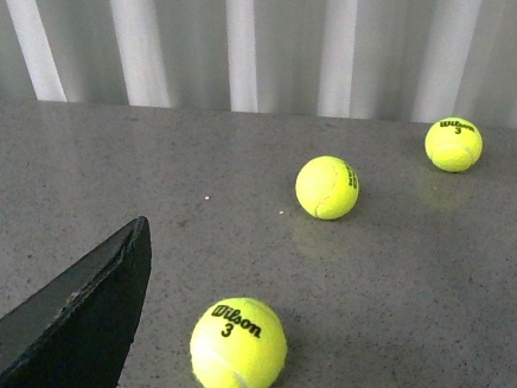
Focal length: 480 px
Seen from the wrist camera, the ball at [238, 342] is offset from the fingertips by 4.7 cm left.
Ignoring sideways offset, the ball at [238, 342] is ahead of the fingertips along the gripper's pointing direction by 12.5 cm.
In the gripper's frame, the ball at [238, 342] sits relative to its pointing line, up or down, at 20.3 cm down.
